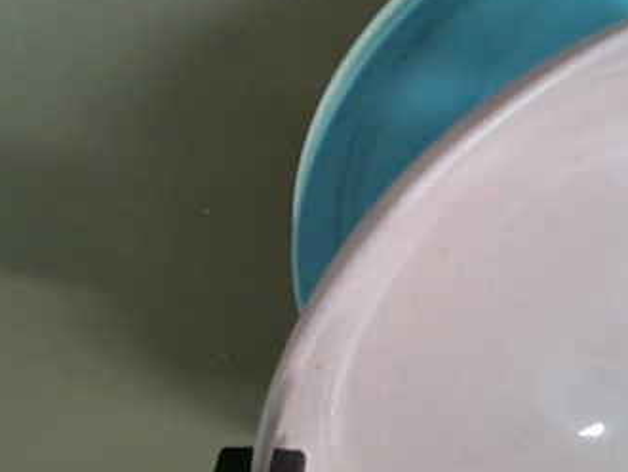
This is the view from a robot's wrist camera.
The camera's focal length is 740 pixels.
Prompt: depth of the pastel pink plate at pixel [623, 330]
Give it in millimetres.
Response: 192 mm

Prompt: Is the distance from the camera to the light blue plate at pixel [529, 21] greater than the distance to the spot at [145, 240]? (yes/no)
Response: no

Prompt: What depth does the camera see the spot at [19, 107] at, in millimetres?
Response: 218 mm

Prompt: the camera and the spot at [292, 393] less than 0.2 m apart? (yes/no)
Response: yes

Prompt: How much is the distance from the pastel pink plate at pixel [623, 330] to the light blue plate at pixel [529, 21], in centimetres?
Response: 8.9 cm

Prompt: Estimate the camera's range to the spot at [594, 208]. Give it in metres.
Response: 0.169 m

